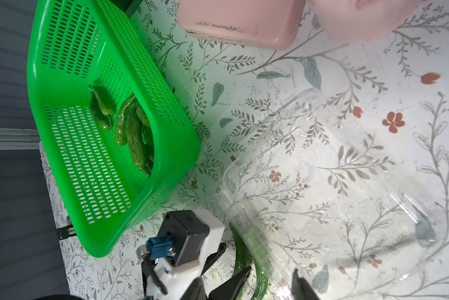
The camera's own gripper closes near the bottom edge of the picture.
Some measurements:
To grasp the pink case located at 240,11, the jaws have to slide left.
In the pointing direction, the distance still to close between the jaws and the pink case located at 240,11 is 21.7 cm.
